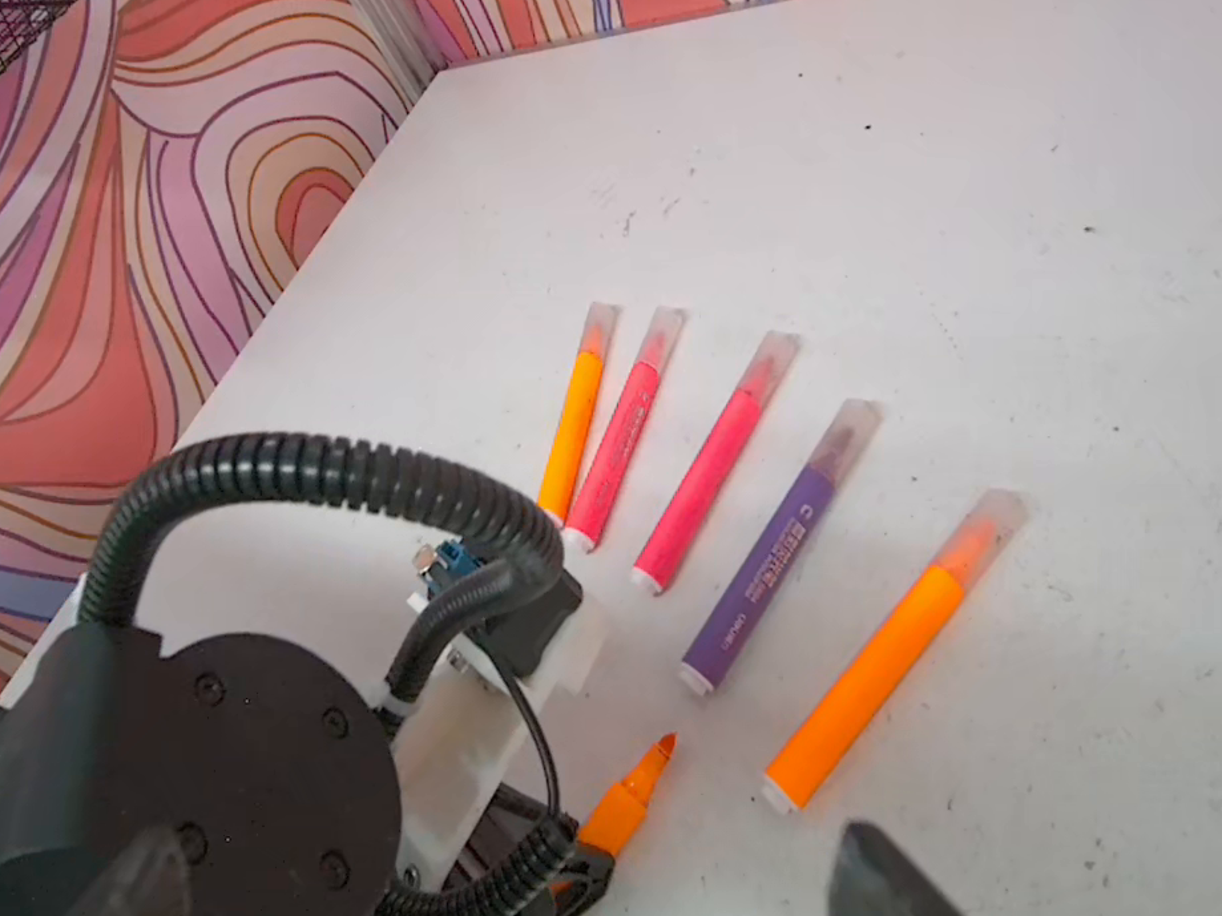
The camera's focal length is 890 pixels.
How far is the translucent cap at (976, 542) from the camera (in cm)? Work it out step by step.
Actual size ≈ 4.0 cm
Opposite edges: (950, 575), (1014, 495)
Size in pixels = √((1014 - 950)² + (575 - 495)²) = 102 px
Distance from the camera = focal length × actual size / size in pixels = 890 × 4.0 / 102 = 34.9 cm
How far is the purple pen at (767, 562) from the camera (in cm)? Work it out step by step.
Actual size ≈ 14.1 cm
Opposite edges: (691, 689), (866, 402)
Size in pixels = √((866 - 691)² + (689 - 402)²) = 336 px
Distance from the camera = focal length × actual size / size in pixels = 890 × 14.1 / 336 = 37.3 cm
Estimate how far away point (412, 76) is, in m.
0.883
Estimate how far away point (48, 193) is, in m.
0.657
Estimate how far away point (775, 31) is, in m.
0.617
